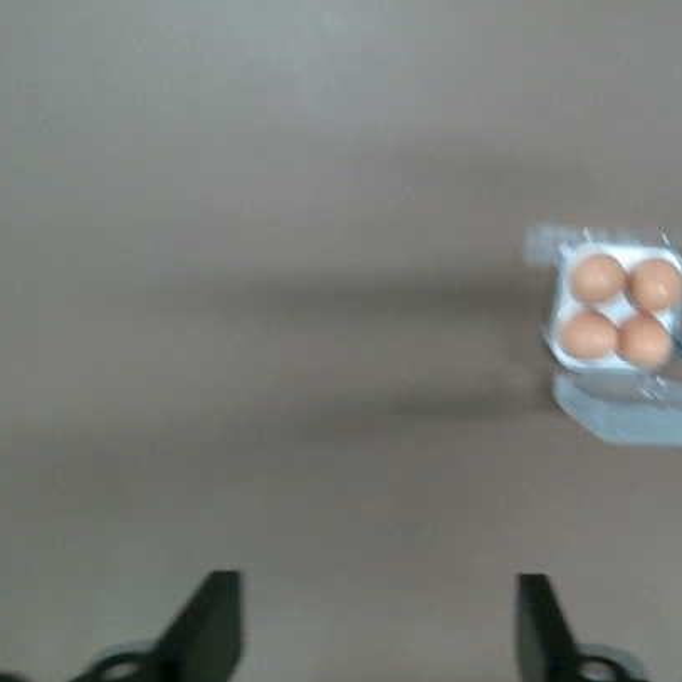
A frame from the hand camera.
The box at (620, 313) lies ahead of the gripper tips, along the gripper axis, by 14.0 inches.
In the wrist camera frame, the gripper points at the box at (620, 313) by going up.
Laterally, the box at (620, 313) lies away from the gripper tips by 6.6 inches to the right.
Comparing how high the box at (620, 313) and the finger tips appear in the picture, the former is higher.
